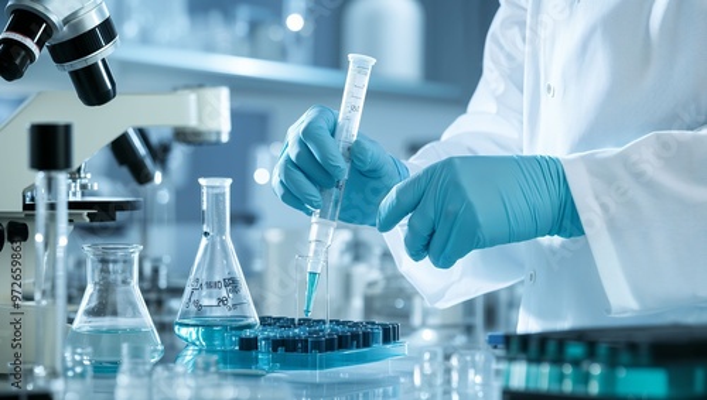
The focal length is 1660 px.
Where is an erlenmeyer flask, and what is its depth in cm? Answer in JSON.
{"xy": [215, 279], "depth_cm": 119.5}
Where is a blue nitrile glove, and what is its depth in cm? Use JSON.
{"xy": [480, 205], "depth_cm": 115.5}
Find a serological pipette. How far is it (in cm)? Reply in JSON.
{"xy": [335, 192], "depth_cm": 125.1}
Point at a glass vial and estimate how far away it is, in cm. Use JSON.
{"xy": [50, 245], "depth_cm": 101.0}
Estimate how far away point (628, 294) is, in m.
1.174
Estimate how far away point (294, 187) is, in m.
1.261
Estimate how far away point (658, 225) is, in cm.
118.1
